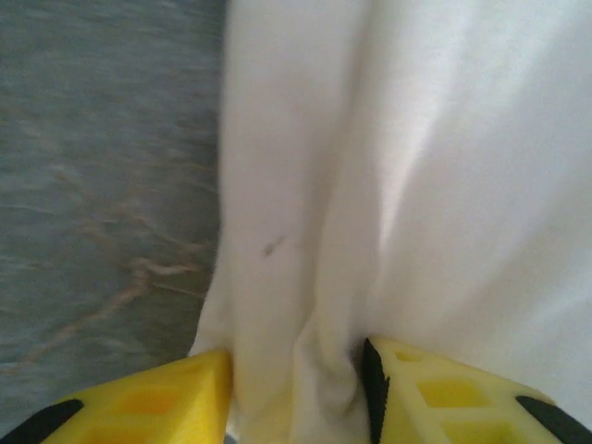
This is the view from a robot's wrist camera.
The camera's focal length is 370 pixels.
Q: Vertical misalignment, gripper frame, to the white cloth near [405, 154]: how much and which way?
A: 4.6 cm up.
Q: What side-to-side motion aligns the claw with the white cloth?
A: 2.9 cm right.
Q: Estimate the camera's range to the white cloth.
A: ~9.8 cm.
